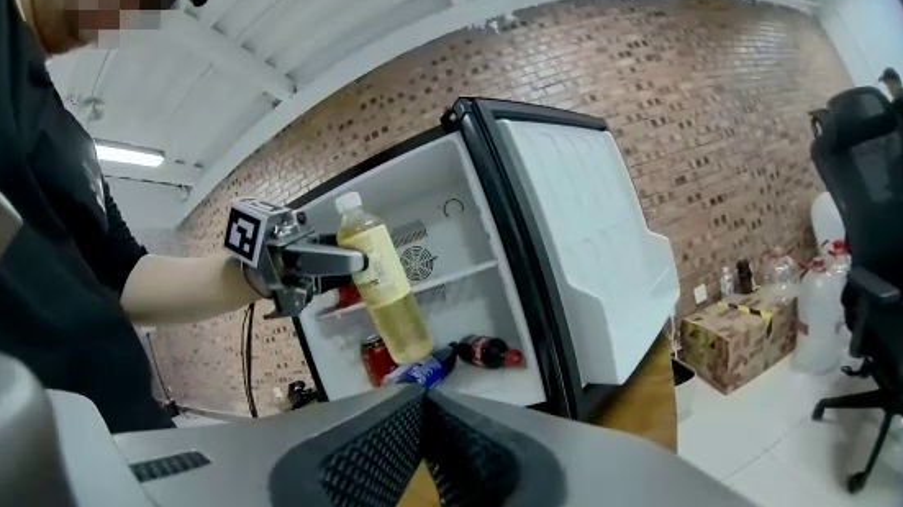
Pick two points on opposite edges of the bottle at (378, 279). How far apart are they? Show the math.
Actual span: about 5.6 cm
Edges: (358, 288), (403, 270)
Span in the image = sqrt((403 - 358)^2 + (288 - 270)^2) = 48 px
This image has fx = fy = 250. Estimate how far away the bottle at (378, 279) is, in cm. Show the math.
Depth = focal length * actual span / span in the image = 250 * 5.6 / 48 = 29.2 cm
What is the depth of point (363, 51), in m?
1.64
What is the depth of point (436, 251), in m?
0.63
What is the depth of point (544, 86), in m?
1.31
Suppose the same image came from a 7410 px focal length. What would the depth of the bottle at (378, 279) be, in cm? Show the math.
Depth = focal length * actual span / span in the image = 7410 * 5.6 / 48 = 864.5 cm
